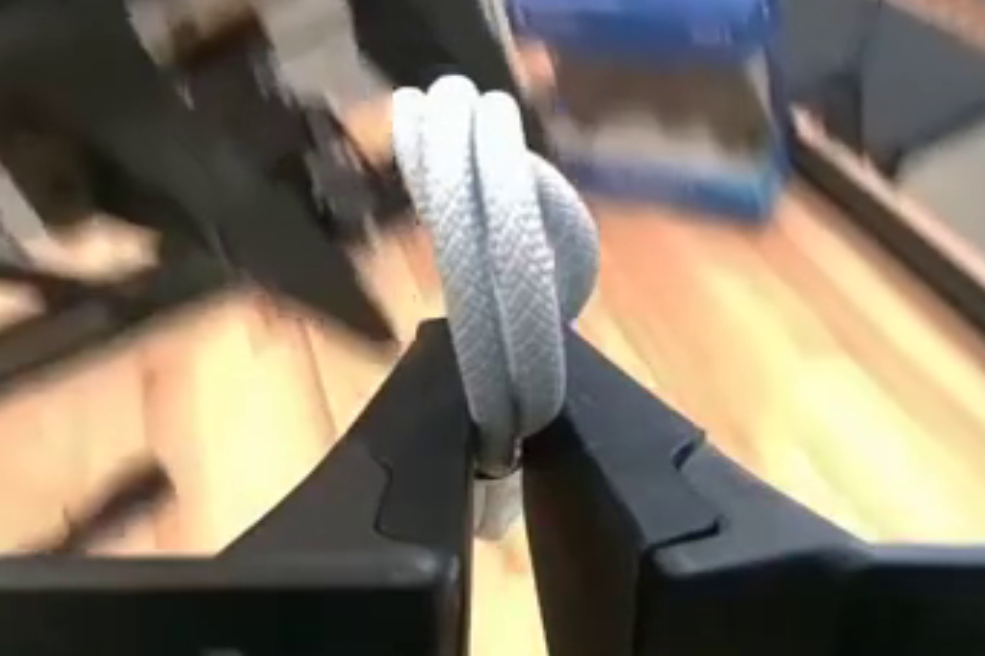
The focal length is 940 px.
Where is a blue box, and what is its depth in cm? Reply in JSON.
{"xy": [651, 15], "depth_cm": 61.2}
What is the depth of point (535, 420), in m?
0.084
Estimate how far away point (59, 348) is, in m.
0.783
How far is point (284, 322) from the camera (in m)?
0.751
